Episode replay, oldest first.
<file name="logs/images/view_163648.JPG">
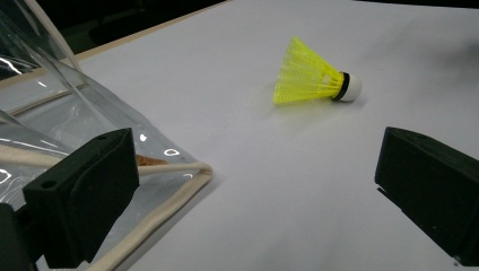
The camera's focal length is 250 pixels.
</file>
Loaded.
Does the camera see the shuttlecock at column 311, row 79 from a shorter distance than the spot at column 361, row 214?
No
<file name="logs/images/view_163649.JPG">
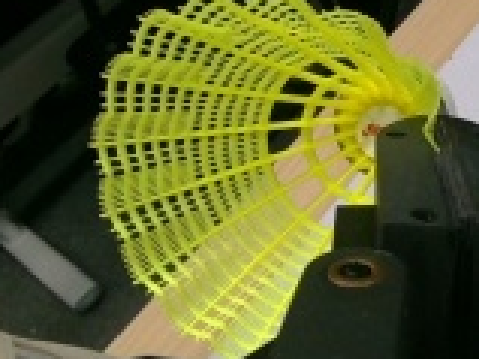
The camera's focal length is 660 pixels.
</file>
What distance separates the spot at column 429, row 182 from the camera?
Approx. 9.4 centimetres
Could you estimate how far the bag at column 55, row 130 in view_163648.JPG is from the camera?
Approx. 23.9 centimetres
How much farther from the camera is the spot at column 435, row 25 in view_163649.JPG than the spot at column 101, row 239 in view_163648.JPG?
51.4 centimetres
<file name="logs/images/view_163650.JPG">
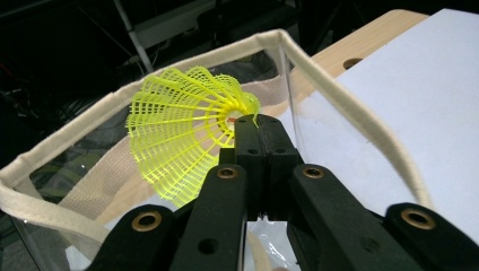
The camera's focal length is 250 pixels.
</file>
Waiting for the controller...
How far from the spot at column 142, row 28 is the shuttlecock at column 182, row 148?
Approx. 149.0 centimetres
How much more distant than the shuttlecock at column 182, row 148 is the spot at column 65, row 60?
Approx. 114.1 centimetres
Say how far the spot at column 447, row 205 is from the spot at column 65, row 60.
Approx. 162.6 centimetres
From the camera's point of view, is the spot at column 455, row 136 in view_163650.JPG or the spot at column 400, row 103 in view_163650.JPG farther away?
The spot at column 400, row 103 in view_163650.JPG
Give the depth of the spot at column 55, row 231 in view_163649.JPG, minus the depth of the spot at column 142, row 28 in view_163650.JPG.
34.4 centimetres
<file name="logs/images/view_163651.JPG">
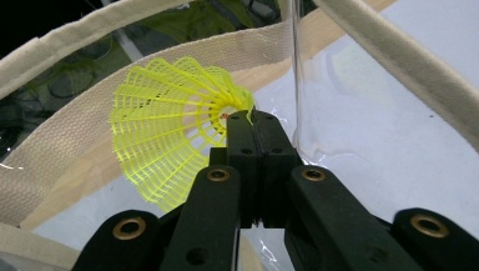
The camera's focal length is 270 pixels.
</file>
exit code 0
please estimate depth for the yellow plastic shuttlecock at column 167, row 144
Approx. 16.1 centimetres
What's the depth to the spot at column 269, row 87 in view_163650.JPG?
Approx. 18.1 centimetres
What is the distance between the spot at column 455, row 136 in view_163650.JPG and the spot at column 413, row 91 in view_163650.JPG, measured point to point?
Approx. 9.3 centimetres
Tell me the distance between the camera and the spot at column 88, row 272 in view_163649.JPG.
Approx. 158.6 centimetres
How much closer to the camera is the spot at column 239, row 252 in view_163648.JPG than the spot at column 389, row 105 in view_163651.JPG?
16.5 centimetres
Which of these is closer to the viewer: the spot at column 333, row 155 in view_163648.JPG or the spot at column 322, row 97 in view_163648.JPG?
The spot at column 333, row 155 in view_163648.JPG
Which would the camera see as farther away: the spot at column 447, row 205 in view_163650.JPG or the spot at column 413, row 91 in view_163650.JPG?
The spot at column 413, row 91 in view_163650.JPG
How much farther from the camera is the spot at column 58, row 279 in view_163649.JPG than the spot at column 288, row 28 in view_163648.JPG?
115.8 centimetres
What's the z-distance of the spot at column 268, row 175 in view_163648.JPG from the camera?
Approx. 18.5 centimetres
